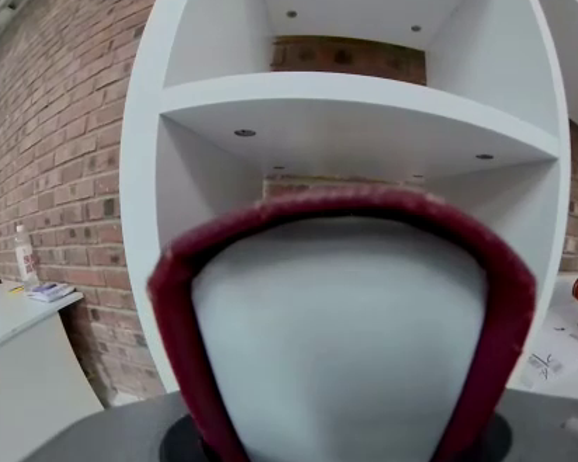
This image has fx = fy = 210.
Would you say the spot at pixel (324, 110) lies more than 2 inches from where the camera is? Yes
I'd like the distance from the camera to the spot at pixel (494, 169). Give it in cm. 13.9 centimeters
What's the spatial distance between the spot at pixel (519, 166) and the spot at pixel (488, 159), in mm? 28 millimeters
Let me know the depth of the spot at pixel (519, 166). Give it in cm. 10.9 centimeters
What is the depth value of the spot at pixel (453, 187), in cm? 20.7 centimeters
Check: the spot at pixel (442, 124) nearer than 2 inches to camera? No
